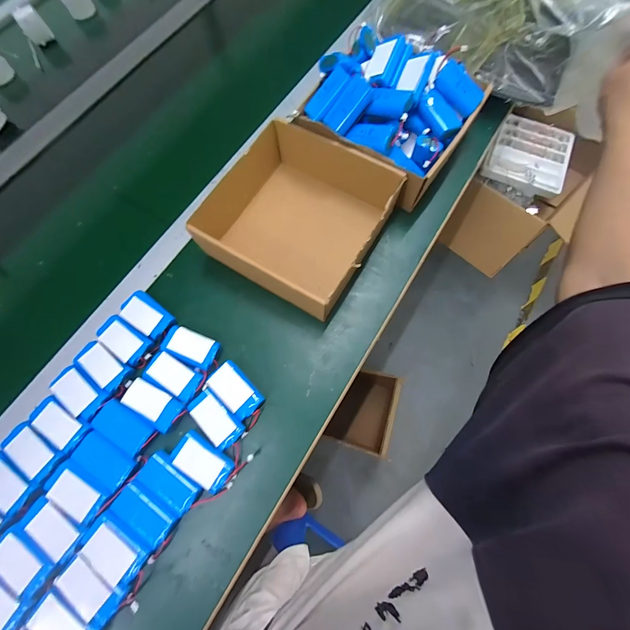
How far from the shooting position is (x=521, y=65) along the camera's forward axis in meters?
0.438

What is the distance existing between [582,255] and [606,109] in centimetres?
23.6

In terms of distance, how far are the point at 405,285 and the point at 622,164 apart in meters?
0.270

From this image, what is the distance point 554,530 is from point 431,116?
1.471 ft

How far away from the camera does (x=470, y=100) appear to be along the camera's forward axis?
39.3 centimetres

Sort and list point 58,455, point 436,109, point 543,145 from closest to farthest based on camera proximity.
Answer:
1. point 58,455
2. point 436,109
3. point 543,145

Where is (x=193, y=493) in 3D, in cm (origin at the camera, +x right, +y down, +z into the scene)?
(-13.3, 19.5, 32.2)

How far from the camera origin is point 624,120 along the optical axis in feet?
1.173

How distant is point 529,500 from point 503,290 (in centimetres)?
106.8

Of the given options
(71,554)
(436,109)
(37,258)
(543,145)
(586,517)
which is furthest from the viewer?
(543,145)

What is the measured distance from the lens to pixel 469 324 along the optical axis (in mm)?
1146

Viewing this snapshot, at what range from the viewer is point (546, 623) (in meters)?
0.151

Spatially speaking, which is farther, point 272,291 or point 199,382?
point 272,291

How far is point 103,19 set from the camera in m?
0.628

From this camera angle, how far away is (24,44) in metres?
0.567

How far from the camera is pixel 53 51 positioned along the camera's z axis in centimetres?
59.6

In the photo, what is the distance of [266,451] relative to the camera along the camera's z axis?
0.353 meters

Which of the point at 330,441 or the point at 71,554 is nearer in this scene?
the point at 71,554

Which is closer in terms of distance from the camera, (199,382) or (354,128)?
(199,382)

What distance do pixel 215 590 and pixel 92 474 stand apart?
0.181 metres

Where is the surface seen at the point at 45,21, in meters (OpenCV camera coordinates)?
(-0.523, -0.568, 0.572)

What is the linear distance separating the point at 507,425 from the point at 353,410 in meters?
0.796

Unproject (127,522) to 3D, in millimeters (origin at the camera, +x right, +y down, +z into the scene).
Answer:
(-198, 219, 311)
